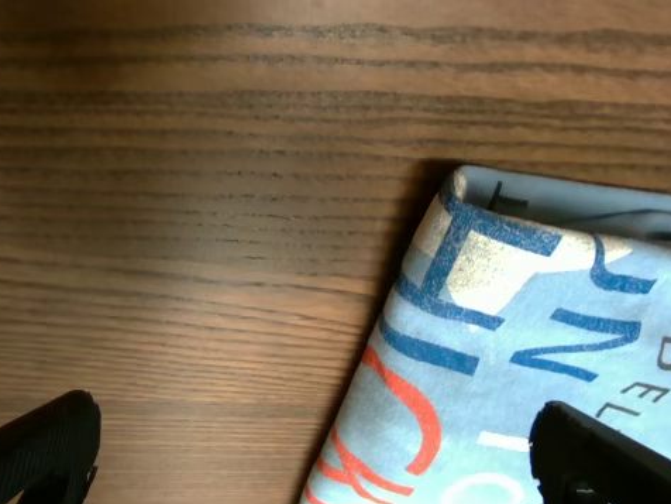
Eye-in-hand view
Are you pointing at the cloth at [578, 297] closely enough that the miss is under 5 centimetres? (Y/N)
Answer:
N
